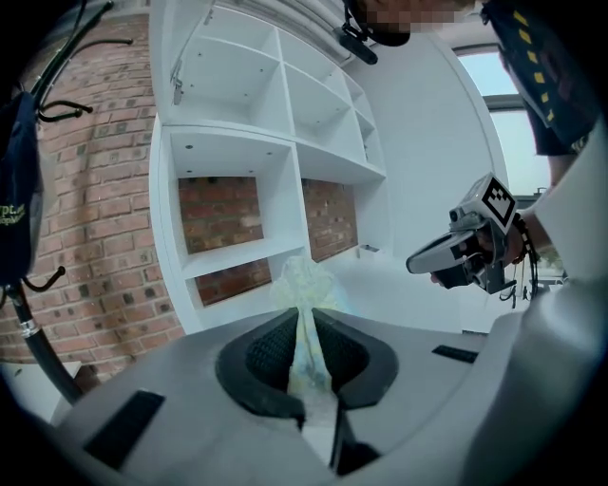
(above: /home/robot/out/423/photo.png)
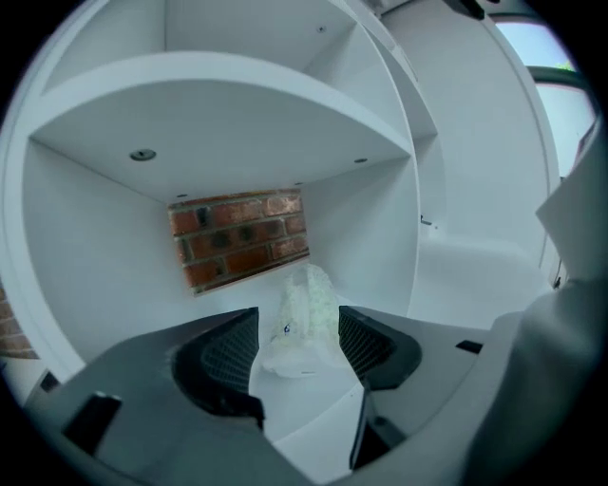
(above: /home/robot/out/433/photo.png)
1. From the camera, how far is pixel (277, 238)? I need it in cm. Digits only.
39.6
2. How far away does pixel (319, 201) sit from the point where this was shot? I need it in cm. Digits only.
28.8
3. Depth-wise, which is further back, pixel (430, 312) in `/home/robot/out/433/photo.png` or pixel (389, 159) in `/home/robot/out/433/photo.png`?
pixel (430, 312) in `/home/robot/out/433/photo.png`
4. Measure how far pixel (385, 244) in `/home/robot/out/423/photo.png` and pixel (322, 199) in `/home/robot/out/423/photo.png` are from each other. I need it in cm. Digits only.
50.2
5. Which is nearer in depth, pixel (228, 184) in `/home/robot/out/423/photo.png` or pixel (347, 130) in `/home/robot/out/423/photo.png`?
pixel (228, 184) in `/home/robot/out/423/photo.png`
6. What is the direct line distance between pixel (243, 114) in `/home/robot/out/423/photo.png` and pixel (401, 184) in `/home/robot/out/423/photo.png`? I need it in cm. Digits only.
98.6
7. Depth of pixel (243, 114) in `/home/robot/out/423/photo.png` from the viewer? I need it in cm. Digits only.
42.7
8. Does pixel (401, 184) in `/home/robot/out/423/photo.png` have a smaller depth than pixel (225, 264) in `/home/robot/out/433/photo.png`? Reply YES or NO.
NO
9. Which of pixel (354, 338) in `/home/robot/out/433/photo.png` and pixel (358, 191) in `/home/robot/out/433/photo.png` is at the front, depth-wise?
pixel (354, 338) in `/home/robot/out/433/photo.png`
